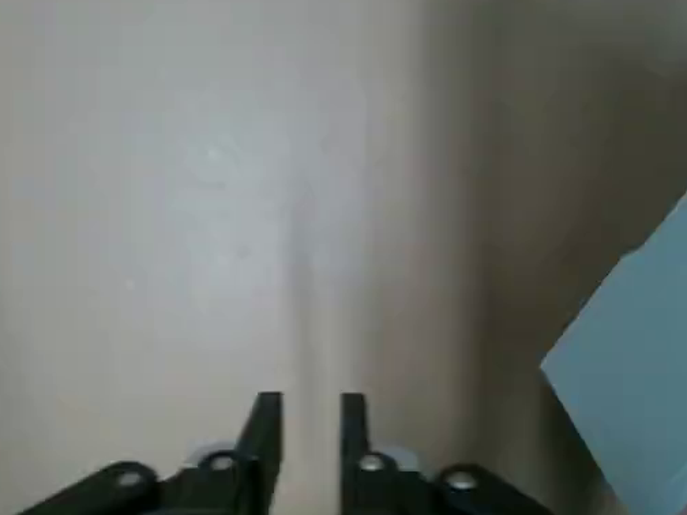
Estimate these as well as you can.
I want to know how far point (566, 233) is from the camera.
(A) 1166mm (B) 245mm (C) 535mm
(C)
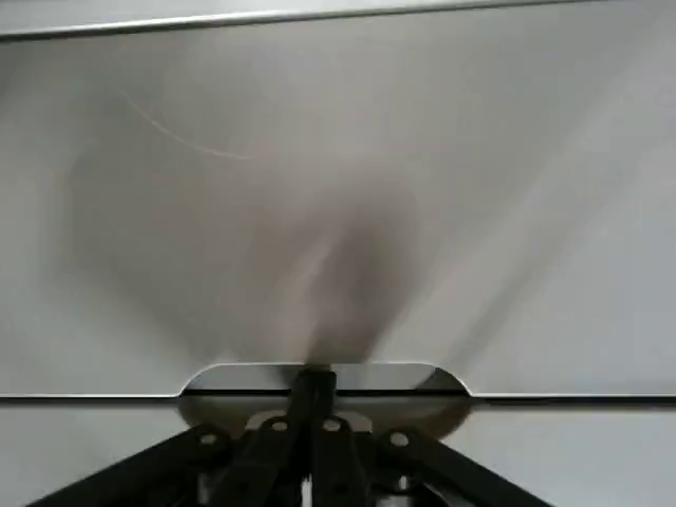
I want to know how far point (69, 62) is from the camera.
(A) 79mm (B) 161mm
(B)
